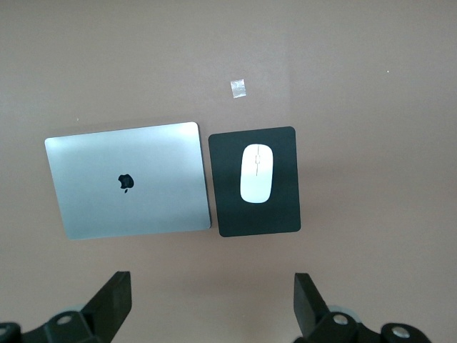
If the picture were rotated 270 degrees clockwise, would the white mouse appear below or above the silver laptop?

above

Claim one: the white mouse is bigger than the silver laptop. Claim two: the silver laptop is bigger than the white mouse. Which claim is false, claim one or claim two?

claim one

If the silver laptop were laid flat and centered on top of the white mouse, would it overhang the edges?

yes

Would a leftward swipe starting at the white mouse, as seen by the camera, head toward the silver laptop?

yes

